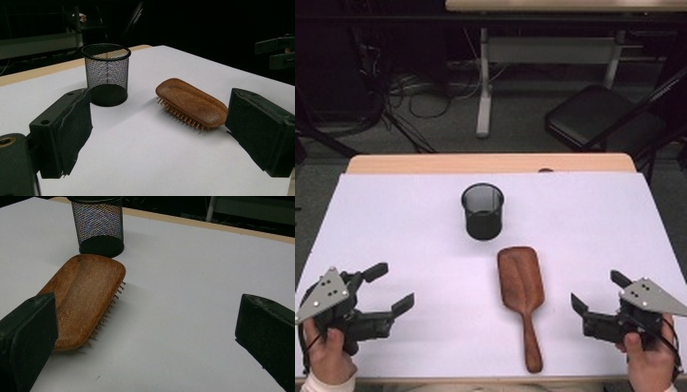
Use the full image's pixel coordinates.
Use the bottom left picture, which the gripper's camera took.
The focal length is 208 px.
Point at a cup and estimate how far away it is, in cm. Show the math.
Location: (97, 220)
Opposite edges: (74, 222), (122, 220)
Size in the image = √((122 − 74)² + (222 − 220)²) = 48 px
Actual size ≈ 7.5 cm
Distance = focal length × actual size / size in the image = 208 × 7.5 / 48 = 32.5 cm
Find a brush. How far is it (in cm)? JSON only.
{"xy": [84, 297], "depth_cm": 21.3}
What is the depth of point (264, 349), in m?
0.077
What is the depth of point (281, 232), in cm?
172.1
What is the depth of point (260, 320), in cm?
7.8
